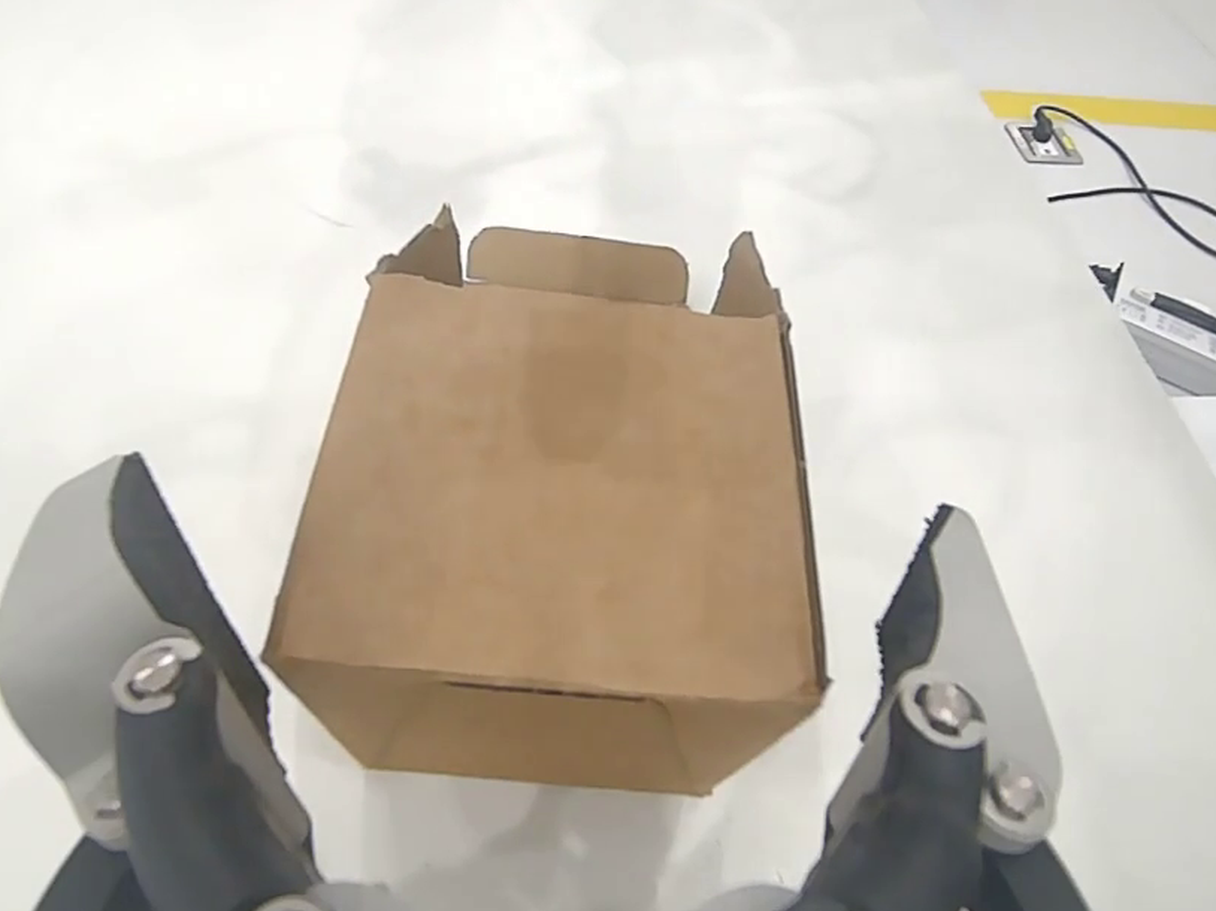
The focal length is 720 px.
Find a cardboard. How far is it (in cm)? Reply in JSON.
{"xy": [554, 566], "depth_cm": 11.0}
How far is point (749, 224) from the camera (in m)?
0.281
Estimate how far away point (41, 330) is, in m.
0.233
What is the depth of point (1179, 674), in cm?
18.8
